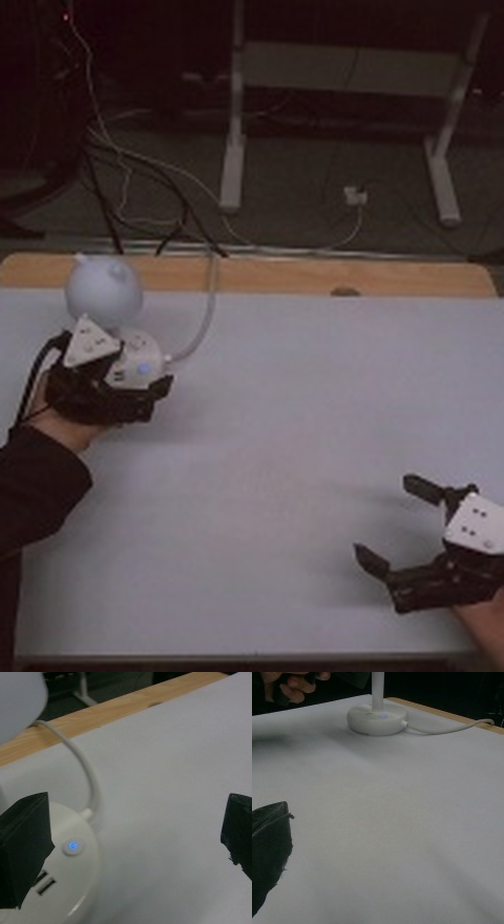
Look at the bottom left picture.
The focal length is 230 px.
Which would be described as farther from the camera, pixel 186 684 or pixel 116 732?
pixel 186 684

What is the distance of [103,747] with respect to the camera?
1.003 ft

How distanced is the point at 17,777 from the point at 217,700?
1.175 ft

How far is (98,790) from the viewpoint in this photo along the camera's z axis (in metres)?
0.253

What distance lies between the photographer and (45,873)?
6.12 inches

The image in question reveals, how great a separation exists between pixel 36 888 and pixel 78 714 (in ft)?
1.033

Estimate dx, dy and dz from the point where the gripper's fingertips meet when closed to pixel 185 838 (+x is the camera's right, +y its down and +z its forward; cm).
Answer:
(5.1, 3.0, 10.2)

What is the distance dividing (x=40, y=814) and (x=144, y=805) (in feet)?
0.536

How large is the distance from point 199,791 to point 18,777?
0.209 m

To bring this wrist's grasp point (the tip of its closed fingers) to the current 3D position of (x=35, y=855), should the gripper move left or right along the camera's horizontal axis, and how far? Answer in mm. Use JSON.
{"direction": "left", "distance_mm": 37}

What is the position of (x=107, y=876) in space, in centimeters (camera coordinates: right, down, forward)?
(-1.5, 6.5, 18.8)

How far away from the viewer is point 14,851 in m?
0.066

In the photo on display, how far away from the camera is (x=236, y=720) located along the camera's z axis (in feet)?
1.199

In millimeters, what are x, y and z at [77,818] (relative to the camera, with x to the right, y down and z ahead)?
(-41, 17, 188)

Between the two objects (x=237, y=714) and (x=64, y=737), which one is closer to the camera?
(x=64, y=737)

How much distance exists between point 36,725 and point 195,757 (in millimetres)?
252

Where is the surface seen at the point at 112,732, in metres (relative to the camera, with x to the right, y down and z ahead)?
(-0.019, -0.095, 0.331)

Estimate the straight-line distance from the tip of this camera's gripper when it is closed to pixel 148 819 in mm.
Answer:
117

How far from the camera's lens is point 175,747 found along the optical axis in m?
0.313

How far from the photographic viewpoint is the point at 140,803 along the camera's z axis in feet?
0.795

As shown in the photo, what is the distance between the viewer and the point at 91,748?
304 mm

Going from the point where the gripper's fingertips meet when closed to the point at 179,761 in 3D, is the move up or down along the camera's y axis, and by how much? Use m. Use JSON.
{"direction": "up", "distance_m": 0.053}

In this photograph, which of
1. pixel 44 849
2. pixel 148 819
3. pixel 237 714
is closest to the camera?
pixel 44 849

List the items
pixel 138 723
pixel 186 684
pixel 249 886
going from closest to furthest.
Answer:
pixel 249 886, pixel 138 723, pixel 186 684

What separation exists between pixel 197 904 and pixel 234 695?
39.6 cm

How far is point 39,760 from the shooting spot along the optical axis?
28.2cm

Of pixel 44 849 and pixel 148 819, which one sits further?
pixel 148 819
